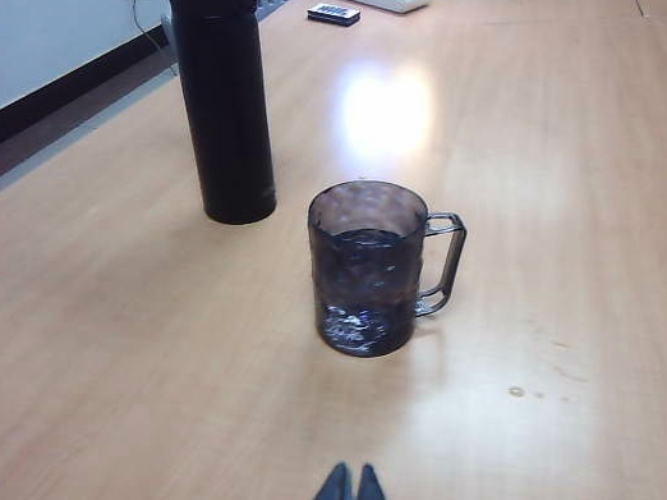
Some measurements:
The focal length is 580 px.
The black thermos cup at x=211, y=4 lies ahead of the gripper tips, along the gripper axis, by 37 cm.
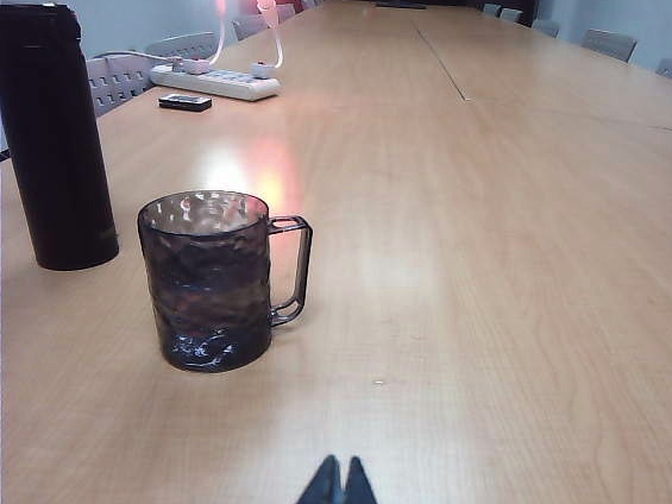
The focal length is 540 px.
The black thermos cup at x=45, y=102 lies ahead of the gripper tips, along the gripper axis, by 33 cm.
